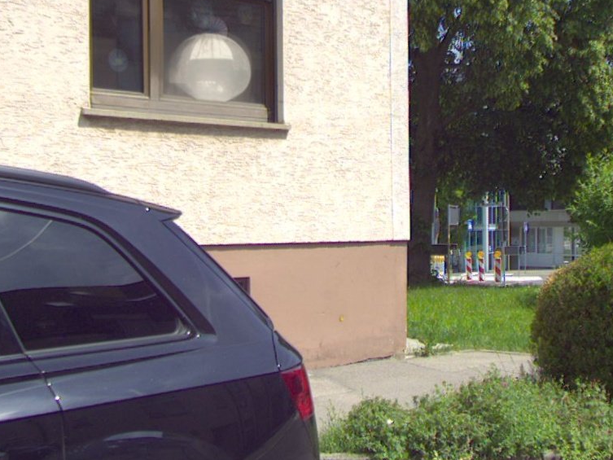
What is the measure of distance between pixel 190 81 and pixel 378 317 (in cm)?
303

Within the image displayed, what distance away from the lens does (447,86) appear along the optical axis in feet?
72.6

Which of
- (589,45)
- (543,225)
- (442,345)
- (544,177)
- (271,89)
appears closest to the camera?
(271,89)

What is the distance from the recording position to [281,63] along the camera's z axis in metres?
7.57

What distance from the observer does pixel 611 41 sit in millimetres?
17530

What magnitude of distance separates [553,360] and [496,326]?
464 cm

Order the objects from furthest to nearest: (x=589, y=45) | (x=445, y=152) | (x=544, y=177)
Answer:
(x=544, y=177) → (x=445, y=152) → (x=589, y=45)

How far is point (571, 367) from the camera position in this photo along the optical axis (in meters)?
6.37

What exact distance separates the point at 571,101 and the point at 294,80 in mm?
11823

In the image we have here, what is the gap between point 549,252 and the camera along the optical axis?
5858 centimetres

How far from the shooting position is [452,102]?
22.2 m

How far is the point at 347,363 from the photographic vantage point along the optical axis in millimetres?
8045

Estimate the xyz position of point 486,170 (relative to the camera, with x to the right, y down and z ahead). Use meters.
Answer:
(4.24, -1.36, 19.91)

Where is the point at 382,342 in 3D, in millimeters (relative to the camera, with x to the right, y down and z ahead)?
(757, 1101, 8375)

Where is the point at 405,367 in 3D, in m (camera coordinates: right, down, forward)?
(0.94, 1.28, 7.99)

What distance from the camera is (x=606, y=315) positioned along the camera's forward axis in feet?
20.1

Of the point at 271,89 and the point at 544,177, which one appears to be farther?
the point at 544,177

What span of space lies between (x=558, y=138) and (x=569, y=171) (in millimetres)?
799

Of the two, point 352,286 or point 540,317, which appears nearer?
point 540,317

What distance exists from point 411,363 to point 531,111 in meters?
11.8

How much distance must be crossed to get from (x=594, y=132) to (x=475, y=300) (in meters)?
5.70

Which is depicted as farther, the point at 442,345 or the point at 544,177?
the point at 544,177

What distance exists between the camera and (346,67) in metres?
8.03
